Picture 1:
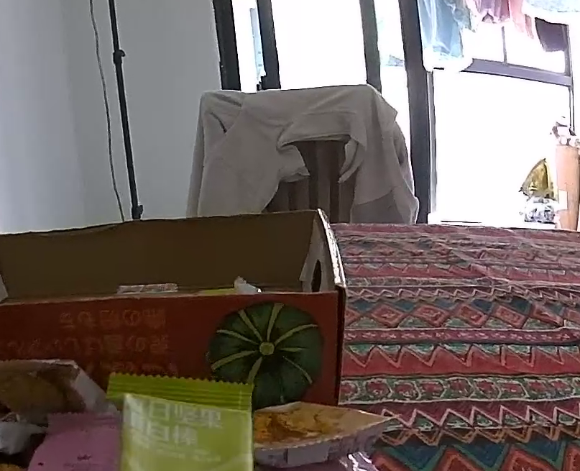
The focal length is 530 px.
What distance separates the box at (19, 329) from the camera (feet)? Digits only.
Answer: 0.8
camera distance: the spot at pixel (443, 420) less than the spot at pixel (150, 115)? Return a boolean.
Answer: true
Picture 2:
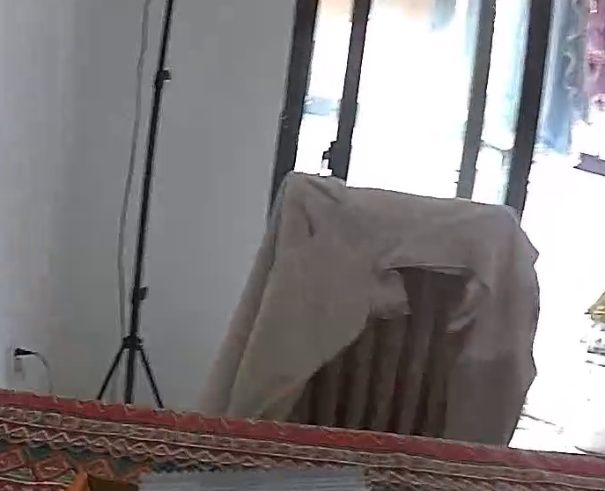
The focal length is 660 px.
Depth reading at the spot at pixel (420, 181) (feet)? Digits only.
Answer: 6.8
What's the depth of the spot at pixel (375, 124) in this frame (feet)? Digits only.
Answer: 6.6
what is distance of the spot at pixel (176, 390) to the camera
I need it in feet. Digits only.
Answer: 6.0
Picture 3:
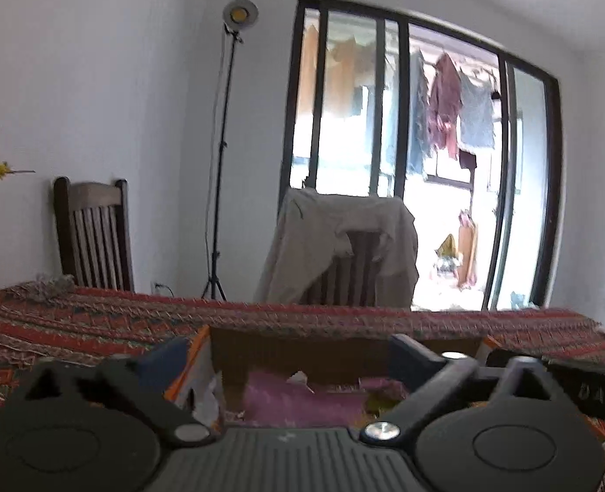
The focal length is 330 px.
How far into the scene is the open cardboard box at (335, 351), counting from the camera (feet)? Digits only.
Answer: 1.1
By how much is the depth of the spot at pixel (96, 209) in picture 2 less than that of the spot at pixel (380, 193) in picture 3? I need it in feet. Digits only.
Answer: 0.9
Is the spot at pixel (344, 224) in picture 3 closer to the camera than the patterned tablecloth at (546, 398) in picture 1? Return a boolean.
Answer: false
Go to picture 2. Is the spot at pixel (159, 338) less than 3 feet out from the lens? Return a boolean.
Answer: false
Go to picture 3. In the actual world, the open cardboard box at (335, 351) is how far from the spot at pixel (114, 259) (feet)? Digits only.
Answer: 2.9
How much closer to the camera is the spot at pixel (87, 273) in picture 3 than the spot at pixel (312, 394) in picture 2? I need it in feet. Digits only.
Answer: 1.4
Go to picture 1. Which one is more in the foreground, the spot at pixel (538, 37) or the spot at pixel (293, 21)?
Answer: spot at pixel (293, 21)
